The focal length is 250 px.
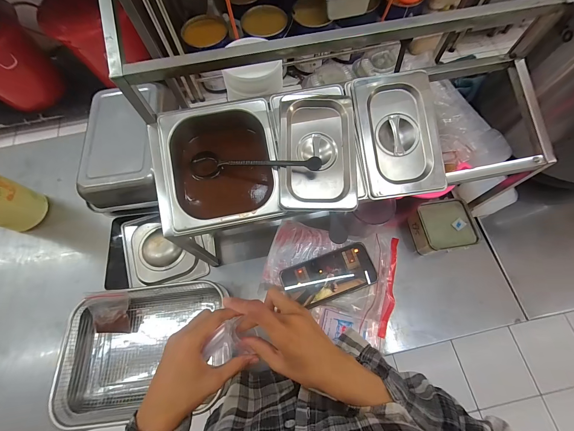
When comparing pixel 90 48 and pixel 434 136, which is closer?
pixel 434 136

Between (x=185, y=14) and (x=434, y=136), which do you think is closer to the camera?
(x=434, y=136)

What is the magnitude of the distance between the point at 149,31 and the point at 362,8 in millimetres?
1206

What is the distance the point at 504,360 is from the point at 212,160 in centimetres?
161.0

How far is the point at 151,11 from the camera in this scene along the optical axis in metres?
1.256

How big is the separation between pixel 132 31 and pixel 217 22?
0.528m

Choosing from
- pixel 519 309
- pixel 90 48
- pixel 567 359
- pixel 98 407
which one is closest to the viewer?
pixel 98 407

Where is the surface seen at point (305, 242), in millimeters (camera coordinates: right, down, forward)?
(36, 52, 495)

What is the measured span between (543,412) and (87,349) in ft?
5.617

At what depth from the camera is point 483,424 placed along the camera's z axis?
28.2cm

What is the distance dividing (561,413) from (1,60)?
3375 mm

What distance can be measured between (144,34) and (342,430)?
1727 mm

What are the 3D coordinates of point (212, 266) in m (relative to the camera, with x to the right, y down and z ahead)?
(-0.164, 0.113, 0.563)

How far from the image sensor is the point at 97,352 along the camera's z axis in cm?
49.9

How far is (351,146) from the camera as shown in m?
0.357

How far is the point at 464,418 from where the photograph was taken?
0.967 ft

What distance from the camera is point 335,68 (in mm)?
616

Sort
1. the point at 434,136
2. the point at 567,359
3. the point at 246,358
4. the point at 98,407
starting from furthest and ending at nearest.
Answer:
the point at 567,359
the point at 98,407
the point at 434,136
the point at 246,358

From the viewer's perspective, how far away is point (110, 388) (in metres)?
0.480

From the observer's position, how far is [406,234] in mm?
572

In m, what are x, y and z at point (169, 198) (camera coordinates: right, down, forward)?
(-0.164, -0.024, 0.354)

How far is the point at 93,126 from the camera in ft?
1.763
